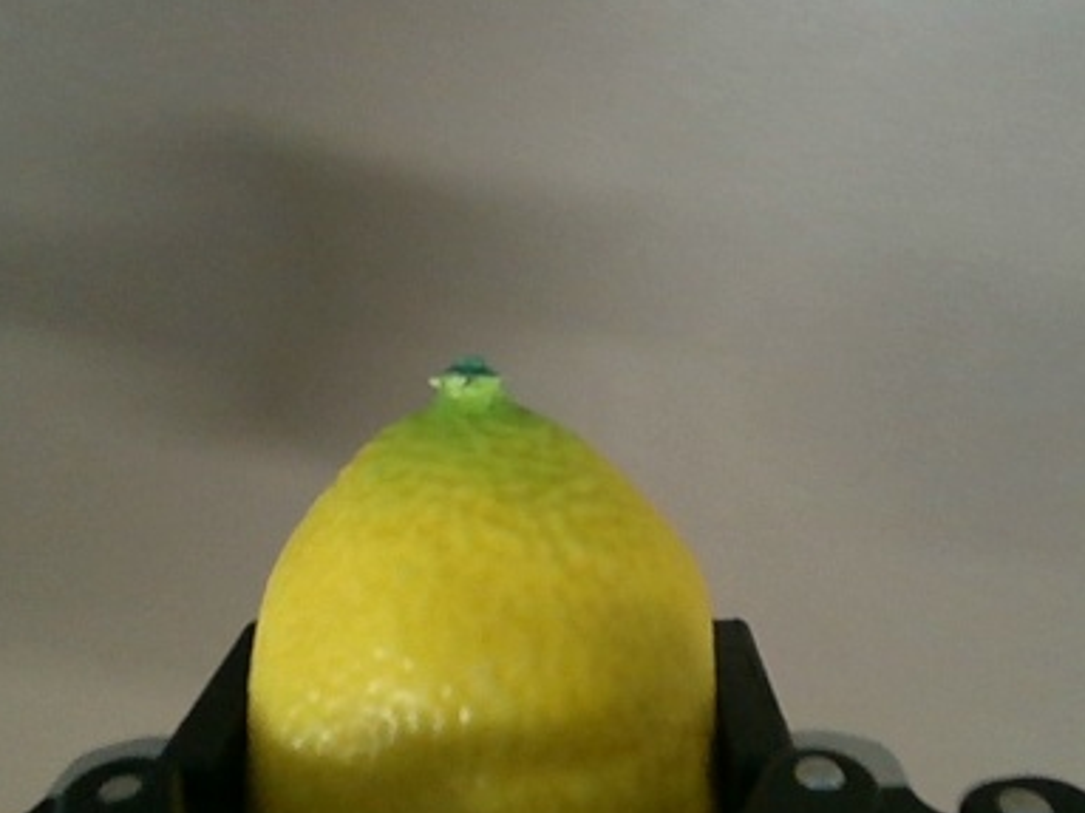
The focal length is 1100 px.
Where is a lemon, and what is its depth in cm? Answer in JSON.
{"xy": [485, 655], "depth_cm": 11.4}
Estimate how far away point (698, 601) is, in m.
0.135
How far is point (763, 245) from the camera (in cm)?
27.6
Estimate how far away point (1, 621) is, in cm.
31.6
